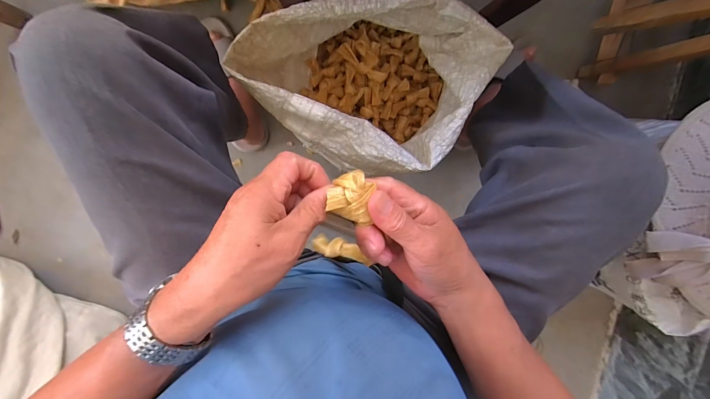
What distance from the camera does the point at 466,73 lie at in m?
0.451

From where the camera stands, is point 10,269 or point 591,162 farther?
point 10,269

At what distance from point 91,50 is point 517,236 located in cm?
42.3

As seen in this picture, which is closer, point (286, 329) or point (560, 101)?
point (286, 329)

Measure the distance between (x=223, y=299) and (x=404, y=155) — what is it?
31.0 cm

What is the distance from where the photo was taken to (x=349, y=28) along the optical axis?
596mm

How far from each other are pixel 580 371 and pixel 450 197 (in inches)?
26.05

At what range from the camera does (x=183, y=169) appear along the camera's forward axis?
0.317 meters

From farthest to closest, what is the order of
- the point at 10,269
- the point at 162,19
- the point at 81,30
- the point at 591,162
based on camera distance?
1. the point at 10,269
2. the point at 162,19
3. the point at 591,162
4. the point at 81,30

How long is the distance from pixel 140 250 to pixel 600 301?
42.95 inches

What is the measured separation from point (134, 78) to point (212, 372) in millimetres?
255

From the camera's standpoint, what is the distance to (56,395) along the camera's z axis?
207 millimetres

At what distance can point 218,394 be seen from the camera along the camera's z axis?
22.1cm

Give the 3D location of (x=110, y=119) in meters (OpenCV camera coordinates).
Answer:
(-0.211, -0.069, 0.274)

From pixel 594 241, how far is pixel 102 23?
1.599 ft

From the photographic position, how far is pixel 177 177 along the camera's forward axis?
31.4 cm

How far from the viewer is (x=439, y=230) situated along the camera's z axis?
262 mm

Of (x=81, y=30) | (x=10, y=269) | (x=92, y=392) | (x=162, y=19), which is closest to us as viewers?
(x=92, y=392)

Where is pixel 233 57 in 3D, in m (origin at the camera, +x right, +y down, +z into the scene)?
(-0.164, -0.192, 0.431)

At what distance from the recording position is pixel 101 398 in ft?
0.681

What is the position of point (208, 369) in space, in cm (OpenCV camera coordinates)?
(-10.8, 12.5, 23.6)

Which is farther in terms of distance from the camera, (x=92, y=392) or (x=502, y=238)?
(x=502, y=238)

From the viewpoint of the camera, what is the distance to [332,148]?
47.7 centimetres
